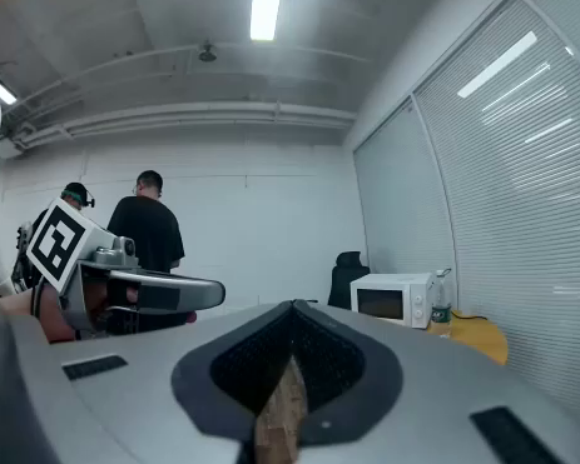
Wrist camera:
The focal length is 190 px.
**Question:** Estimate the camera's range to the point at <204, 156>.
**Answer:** 2.08 metres

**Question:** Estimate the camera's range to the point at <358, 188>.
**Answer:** 2.15 metres

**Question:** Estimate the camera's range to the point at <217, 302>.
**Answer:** 0.17 metres

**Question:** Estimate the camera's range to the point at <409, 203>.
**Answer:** 1.40 metres

